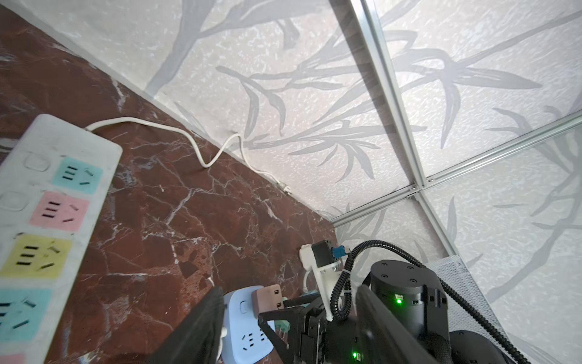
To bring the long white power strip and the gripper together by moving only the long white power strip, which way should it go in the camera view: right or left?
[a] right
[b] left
[a] right
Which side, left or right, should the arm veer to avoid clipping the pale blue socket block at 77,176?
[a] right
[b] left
[a] right
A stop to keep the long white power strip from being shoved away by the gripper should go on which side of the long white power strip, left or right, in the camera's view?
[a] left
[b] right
[a] left
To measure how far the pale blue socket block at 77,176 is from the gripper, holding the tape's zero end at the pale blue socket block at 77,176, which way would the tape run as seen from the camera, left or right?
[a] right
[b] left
[a] right
